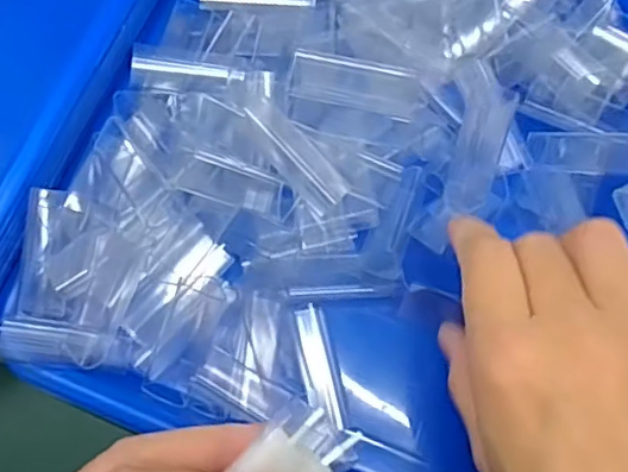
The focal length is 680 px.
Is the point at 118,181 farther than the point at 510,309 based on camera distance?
Yes

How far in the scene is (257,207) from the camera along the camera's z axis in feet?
0.989

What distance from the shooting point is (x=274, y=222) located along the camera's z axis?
302mm

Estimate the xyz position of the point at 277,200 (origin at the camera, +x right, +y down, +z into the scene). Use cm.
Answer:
(-1.7, -1.6, 30.3)

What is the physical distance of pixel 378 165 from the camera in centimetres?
31.3

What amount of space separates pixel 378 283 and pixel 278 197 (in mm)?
59

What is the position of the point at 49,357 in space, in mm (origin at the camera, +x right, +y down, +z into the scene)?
(-112, 51, 282)

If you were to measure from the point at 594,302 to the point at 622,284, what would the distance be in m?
0.012

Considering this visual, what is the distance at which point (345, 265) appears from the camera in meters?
0.305

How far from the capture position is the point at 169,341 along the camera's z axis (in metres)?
0.292

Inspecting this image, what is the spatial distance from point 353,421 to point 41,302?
0.467 feet

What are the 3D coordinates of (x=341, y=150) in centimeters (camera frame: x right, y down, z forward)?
(1.2, -4.0, 31.4)

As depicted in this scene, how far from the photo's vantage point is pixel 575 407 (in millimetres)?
211

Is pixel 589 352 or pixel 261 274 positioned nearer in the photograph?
pixel 589 352

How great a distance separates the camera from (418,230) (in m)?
0.306

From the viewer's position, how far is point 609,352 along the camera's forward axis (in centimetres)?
21.9

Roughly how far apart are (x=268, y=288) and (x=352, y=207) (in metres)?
0.052

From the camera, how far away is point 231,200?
11.83 inches

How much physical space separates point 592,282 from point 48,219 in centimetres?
21.5
